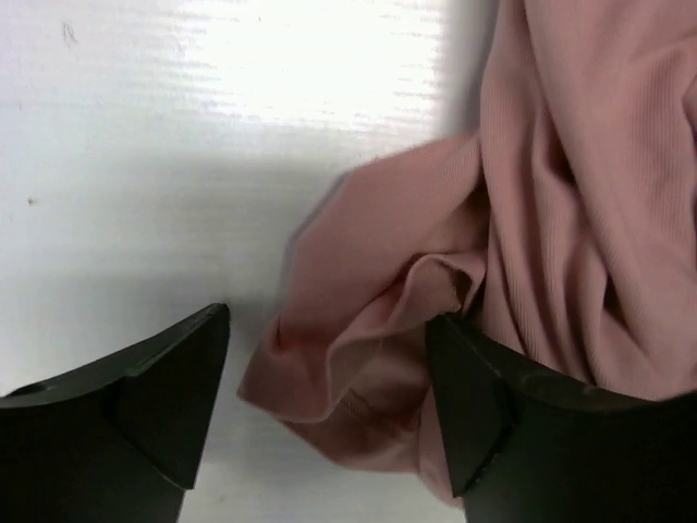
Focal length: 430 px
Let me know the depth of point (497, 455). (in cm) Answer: 8.2 centimetres
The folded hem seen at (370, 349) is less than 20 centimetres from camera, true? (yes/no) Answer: Yes
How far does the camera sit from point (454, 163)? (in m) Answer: 0.116 metres
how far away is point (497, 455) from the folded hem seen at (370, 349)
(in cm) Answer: 5.8 centimetres
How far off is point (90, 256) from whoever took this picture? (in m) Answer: 0.139 metres
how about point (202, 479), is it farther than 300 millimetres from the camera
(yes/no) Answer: No
